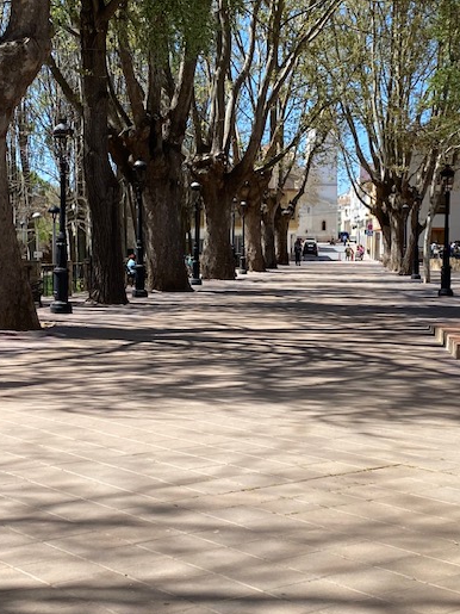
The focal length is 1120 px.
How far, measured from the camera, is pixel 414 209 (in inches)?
1698

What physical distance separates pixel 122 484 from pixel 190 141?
4761 cm

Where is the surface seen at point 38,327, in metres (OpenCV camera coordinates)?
(-2.76, 0.29, 16.12)

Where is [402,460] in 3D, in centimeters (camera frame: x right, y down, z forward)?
(109, 98, 710)

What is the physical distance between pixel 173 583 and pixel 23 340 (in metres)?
10.5

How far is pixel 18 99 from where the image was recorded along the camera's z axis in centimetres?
1477

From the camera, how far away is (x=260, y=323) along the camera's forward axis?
61.4ft

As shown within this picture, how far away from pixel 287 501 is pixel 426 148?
3361 cm

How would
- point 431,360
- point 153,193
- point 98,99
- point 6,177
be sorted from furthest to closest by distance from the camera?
point 153,193
point 98,99
point 6,177
point 431,360

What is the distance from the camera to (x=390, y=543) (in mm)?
5177

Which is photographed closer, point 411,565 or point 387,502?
point 411,565

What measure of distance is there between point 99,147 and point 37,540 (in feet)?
56.7

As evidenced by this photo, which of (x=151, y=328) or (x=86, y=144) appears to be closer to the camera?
(x=151, y=328)

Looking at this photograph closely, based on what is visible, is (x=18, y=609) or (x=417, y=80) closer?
(x=18, y=609)

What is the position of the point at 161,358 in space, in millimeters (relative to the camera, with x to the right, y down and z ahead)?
(-799, 597, 13024)

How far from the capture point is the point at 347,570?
4733 mm

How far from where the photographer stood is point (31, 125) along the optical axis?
4261cm

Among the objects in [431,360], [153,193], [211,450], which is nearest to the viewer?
[211,450]

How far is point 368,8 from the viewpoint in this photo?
126 ft

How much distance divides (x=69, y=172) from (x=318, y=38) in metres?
12.0

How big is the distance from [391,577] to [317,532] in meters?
0.76

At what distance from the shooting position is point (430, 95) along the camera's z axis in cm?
3449

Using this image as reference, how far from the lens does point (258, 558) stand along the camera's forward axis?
16.1ft
